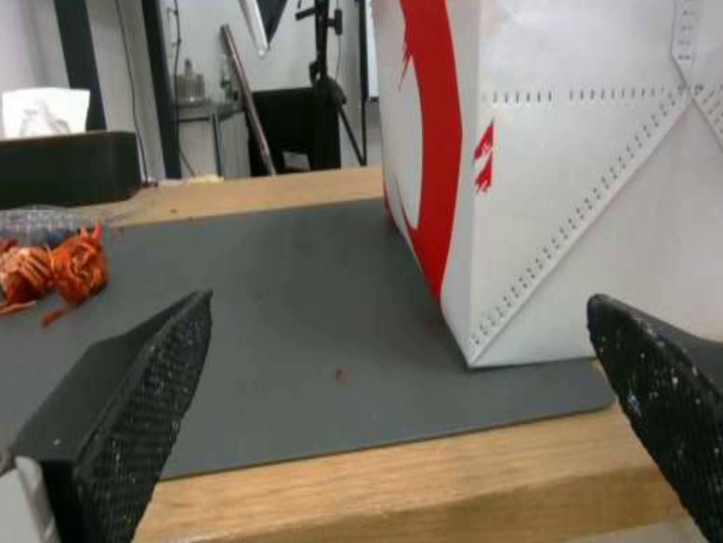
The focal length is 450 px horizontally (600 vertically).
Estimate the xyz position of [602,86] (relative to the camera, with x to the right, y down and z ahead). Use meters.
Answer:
(0.100, -0.057, 0.185)

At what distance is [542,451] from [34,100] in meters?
0.80

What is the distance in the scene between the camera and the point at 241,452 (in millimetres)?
179

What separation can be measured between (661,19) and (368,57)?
244.8 cm

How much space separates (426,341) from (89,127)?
841 millimetres

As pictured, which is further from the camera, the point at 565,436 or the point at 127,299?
the point at 127,299

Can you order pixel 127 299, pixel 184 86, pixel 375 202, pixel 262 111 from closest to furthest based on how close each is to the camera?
pixel 127 299, pixel 375 202, pixel 184 86, pixel 262 111

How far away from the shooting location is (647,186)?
0.20 metres

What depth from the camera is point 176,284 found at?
364 millimetres

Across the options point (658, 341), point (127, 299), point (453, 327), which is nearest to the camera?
point (658, 341)

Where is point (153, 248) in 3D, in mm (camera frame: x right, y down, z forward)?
(-212, -17, 456)

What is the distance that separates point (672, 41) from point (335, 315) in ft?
0.65

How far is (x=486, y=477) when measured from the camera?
6.37 inches

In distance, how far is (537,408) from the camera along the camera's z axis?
190 mm

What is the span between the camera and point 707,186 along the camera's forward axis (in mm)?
197

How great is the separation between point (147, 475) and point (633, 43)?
0.673 feet

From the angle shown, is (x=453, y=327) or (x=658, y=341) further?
(x=453, y=327)

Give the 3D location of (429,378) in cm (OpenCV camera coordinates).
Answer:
(3.3, 3.9, 21.6)

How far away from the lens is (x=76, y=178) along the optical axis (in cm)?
66.2

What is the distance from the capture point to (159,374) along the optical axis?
95mm

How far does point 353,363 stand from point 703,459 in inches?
6.59

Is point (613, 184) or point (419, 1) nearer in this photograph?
point (613, 184)

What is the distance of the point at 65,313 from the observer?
32.8cm
